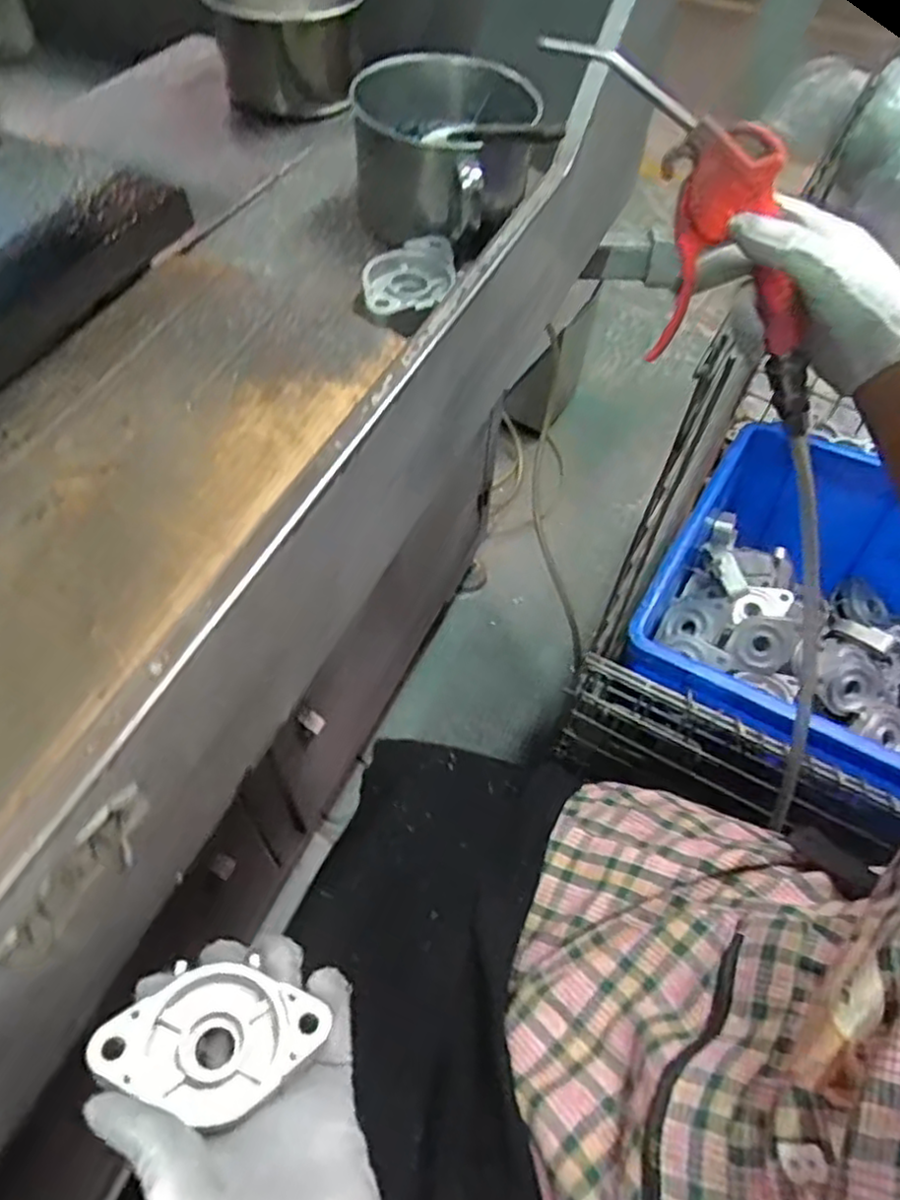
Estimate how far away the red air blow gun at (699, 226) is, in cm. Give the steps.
Edges: (542, 38), (802, 435)
True size ≈ 28.0 cm
Apparent size = √((802 − 542)² + (435 − 38)²) = 475 px
Focal length ≈ 730 px
Distance from the camera = focal length × true size / apparent size = 730 × 28.0 / 475 = 43.0 cm
